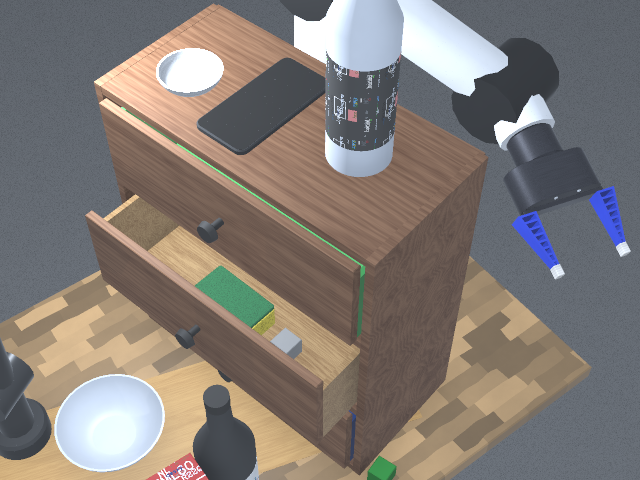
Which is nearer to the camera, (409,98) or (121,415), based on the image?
(121,415)

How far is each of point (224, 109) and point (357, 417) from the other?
0.427 meters

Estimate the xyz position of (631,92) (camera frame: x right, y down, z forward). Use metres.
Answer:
(0.904, -0.428, 2.771)

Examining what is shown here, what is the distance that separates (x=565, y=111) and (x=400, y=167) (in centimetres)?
178.8

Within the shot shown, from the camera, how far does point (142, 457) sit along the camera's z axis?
1.308 metres

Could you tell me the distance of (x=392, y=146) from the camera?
105.3cm

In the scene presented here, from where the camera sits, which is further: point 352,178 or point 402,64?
point 402,64

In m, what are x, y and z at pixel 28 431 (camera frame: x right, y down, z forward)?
(-0.409, 0.269, 1.341)

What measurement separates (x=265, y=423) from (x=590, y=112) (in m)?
1.696

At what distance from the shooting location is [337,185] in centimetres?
104.5

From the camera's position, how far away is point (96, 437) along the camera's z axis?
4.494 feet

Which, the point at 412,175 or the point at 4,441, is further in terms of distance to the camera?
the point at 4,441

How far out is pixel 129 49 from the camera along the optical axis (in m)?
2.892

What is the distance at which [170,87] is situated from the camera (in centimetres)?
111.2

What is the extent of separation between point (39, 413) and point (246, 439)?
1.243ft

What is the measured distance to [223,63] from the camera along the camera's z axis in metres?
1.176

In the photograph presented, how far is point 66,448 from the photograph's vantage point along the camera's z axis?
133.0cm
